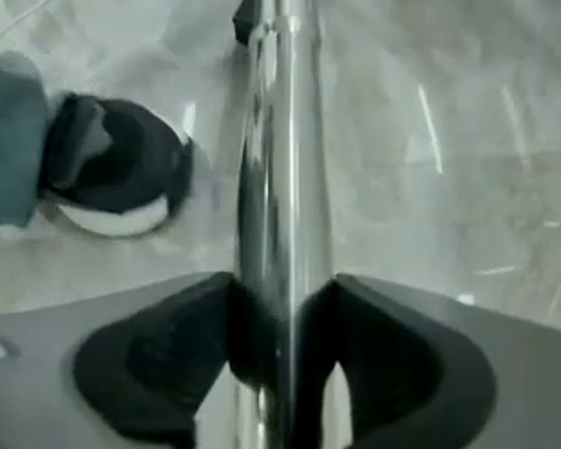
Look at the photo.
### Report the point-to-point distance between the point at (478, 84) and the chrome tube seen at (288, 147). Use a full sentence.
distance from the point at (478, 84) to the chrome tube seen at (288, 147) is roughly 7.6 in

### Distance, the point at (333, 80) to the point at (400, 261)? Use a full sentence.
In the real scene, the point at (333, 80) and the point at (400, 261) are separated by 5.8 in, point to point.

### What's the range from the camera to the chrome tube seen at (288, 147)? Use a full sentence.
By my estimate, the chrome tube seen at (288, 147) is 4.2 in from the camera.

### How far does the point at (122, 270) lie from the point of view of this shot? Tell me briefly.
The depth of the point at (122, 270) is 8.1 in.

### Who's farther from the camera here, the point at (333, 80) or the point at (400, 261)? Use a full sentence.
Of the point at (333, 80) and the point at (400, 261), the more distant from the viewpoint is the point at (333, 80).

### For my depth test, please say which of the point at (424, 6) and the point at (129, 78) is the farther object. Use a full sentence.
Of the point at (424, 6) and the point at (129, 78), the one sitting further away is the point at (129, 78).

